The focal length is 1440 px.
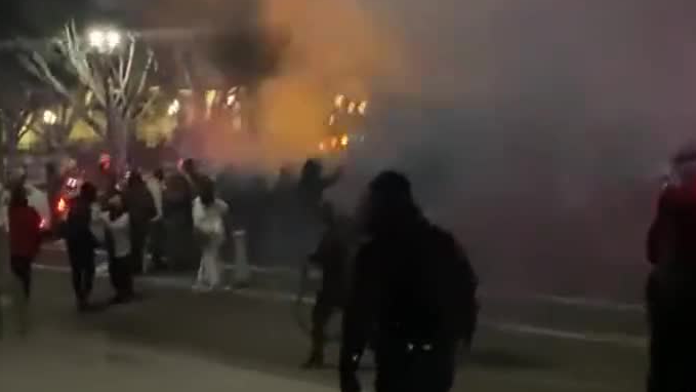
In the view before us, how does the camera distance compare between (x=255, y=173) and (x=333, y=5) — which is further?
(x=333, y=5)

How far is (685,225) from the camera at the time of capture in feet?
14.5

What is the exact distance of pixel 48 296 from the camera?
15.5 m

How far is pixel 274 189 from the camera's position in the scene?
61.7 feet

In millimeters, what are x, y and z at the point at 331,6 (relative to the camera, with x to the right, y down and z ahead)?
(-345, -3927, 29938)

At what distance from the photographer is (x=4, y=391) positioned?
946 centimetres

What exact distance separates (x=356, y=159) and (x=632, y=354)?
19.7 metres

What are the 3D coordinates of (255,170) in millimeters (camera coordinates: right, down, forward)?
(-1733, -472, 26938)

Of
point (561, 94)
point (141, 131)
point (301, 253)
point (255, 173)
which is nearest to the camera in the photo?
point (301, 253)

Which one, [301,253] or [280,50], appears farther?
[280,50]

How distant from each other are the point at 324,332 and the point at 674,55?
18820mm

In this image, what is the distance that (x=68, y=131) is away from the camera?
43.9 meters

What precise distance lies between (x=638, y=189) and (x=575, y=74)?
17.4ft

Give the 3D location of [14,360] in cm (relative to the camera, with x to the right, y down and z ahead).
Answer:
(-252, 125, 1074)

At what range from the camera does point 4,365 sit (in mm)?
10516

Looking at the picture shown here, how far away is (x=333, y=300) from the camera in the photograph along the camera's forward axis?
32.7 feet

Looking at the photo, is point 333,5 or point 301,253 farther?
point 333,5

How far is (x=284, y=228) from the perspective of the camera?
60.2 feet

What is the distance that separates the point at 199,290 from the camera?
598 inches

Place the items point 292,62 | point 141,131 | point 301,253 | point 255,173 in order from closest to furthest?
1. point 301,253
2. point 255,173
3. point 292,62
4. point 141,131

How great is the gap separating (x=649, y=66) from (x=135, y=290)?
15240 mm

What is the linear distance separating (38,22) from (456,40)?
1361 centimetres

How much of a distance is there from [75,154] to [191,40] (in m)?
7.71
